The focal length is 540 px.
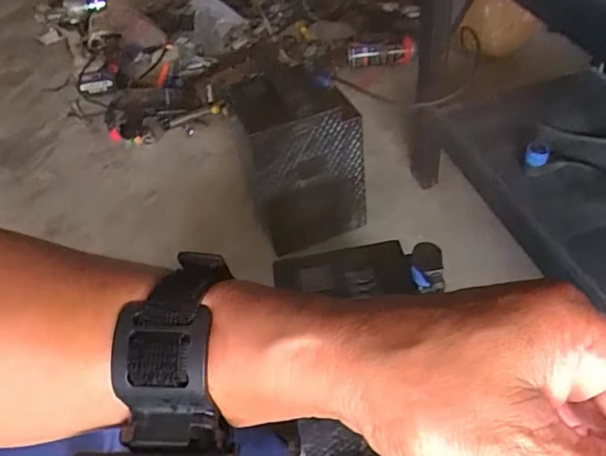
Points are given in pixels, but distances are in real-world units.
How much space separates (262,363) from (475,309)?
0.245ft

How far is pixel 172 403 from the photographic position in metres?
0.202

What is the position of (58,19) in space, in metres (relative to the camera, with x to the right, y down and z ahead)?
(-0.568, -0.485, 1.255)

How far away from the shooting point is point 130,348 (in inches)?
7.69

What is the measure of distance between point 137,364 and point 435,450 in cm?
10.6

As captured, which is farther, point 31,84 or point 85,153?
point 31,84

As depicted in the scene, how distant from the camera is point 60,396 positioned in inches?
8.29

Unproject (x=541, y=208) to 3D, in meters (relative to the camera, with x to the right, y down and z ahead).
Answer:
(0.328, -0.027, 0.744)

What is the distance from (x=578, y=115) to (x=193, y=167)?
28.56 inches

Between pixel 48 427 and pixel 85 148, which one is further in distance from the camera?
pixel 85 148

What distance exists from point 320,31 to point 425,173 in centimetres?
65.5

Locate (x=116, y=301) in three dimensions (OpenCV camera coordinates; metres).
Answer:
(-0.072, 0.029, 0.209)

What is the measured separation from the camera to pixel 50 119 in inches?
53.03

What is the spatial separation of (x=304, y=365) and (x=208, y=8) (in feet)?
4.935

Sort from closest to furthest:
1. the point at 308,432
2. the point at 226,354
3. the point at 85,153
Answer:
1. the point at 226,354
2. the point at 308,432
3. the point at 85,153

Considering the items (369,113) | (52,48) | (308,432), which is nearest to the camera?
(308,432)

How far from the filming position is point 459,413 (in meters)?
0.165

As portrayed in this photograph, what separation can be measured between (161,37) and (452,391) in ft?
4.942

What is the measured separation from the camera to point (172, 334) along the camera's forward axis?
0.195m

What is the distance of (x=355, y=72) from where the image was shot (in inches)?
56.94

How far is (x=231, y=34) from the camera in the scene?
1555 mm

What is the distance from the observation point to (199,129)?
1.245 metres

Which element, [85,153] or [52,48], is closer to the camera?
[85,153]
